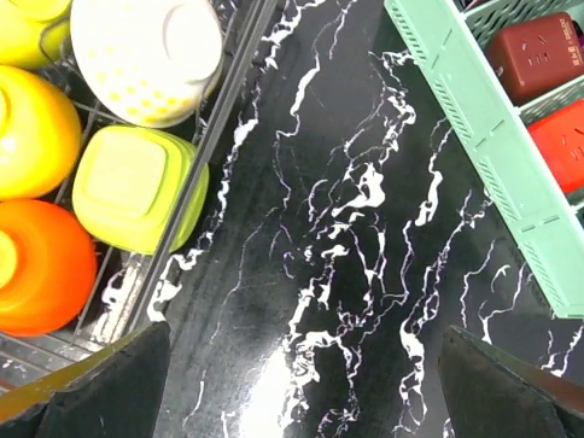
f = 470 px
### Compute the distance along the gripper's forward axis from the finger tips to the orange bowl located at (x=23, y=257). I need it in centimeters.
14.0 centimetres

### How far forward of the tool tip is the yellow bowl located at (x=4, y=129), along the tool axis in centimeters?
22.1 centimetres

### Looking at the image, does the orange bowl located at (x=23, y=257) sit to the right of the end effector? (yes/no)
no

### Identify whether the yellow bowl located at (x=4, y=129) is left or right of the gripper in the image.
left

